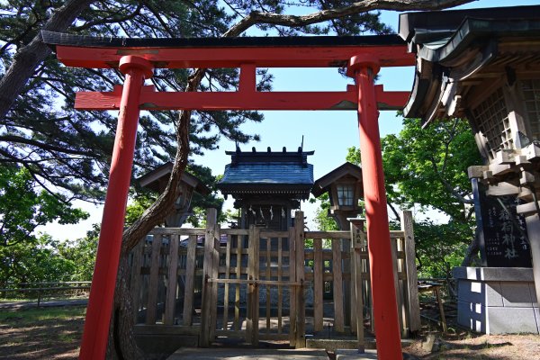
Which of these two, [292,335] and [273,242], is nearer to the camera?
[292,335]

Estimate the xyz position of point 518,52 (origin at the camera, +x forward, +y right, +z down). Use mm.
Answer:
(2758, 2158, -1104)

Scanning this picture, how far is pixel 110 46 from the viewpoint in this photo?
4.10 meters

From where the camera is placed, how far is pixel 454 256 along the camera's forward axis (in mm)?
19188

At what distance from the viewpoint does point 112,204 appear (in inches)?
138

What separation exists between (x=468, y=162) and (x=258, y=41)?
11857 millimetres

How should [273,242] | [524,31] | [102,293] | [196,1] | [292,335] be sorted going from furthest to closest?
[273,242] → [196,1] → [292,335] → [102,293] → [524,31]

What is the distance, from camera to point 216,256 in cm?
602

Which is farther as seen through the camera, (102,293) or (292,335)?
(292,335)

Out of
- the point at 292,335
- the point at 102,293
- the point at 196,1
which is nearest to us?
the point at 102,293

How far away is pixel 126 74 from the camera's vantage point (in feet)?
13.3

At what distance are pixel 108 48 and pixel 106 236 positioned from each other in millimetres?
2435

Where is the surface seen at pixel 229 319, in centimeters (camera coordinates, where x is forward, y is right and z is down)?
(820, -103, 361)

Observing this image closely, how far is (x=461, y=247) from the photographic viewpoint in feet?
62.5

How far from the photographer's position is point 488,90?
10.5 ft

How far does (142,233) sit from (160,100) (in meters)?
1.98

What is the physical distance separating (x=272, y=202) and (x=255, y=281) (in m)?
6.14

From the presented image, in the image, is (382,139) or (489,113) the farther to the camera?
(382,139)

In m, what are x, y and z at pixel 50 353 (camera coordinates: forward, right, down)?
(4.95, -3.41, 2.70)

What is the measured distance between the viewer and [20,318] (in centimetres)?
904

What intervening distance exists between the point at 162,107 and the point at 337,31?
4.08 m

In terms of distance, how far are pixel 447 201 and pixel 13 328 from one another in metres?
15.6

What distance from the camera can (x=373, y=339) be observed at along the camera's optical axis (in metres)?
5.57
